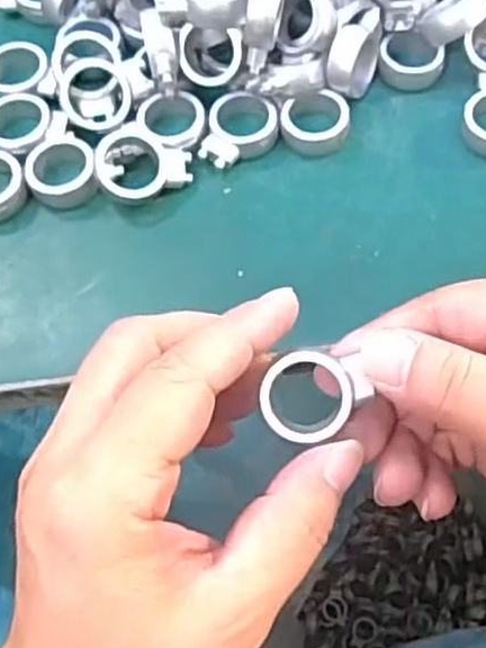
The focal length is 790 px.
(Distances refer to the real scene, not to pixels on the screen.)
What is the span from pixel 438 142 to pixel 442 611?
0.654 meters

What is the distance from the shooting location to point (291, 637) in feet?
2.524

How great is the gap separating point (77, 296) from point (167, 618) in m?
0.129

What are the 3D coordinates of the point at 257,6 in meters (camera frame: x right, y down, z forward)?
(0.005, -0.111, 0.273)

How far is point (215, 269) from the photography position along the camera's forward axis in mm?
279

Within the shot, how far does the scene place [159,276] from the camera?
0.282 meters

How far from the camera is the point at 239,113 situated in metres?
0.302

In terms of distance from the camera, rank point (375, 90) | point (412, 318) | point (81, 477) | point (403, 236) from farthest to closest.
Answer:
point (375, 90) > point (403, 236) > point (412, 318) > point (81, 477)

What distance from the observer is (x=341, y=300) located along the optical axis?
0.267 meters

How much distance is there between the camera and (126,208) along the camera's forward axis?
295mm

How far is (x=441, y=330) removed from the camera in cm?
21.3

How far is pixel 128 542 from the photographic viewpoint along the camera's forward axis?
185 mm

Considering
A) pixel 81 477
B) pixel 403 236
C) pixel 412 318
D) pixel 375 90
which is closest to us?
pixel 81 477

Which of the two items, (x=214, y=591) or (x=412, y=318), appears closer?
(x=214, y=591)

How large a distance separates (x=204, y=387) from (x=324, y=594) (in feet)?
2.241

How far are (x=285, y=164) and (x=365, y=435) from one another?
0.119 meters

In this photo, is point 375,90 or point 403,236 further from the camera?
point 375,90

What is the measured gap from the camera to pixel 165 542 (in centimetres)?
19.5

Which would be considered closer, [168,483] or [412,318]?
[168,483]

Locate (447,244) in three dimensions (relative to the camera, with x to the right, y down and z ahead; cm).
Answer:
(7.3, -2.8, 27.4)

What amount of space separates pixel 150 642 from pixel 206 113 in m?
0.189

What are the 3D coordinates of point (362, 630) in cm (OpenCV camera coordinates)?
(12.3, 31.3, 80.3)

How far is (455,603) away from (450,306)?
0.692 meters
